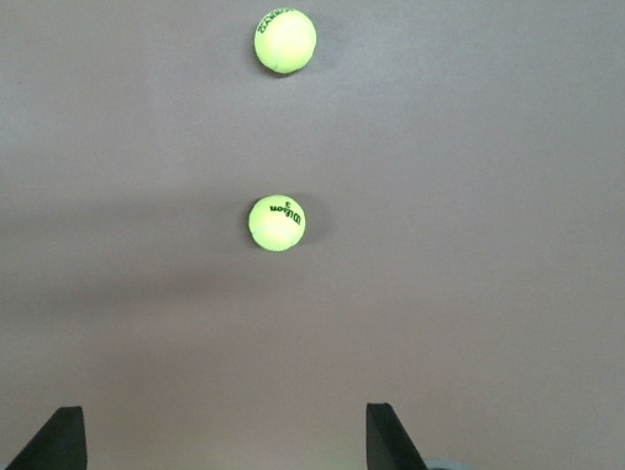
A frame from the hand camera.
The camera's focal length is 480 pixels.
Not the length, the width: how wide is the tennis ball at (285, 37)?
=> 6.6 cm
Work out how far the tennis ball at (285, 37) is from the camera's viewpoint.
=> 50.6 cm
